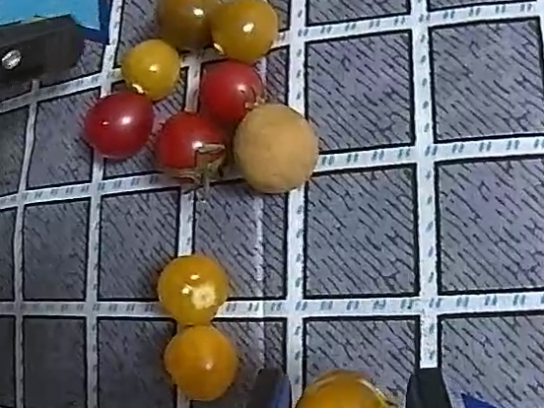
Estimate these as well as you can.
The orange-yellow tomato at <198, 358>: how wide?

2.2cm.

